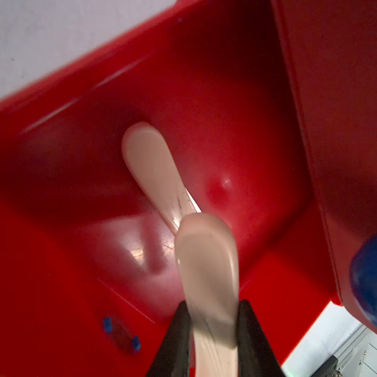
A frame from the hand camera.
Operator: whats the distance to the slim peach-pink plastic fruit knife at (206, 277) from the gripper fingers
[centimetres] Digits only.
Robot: 2.5
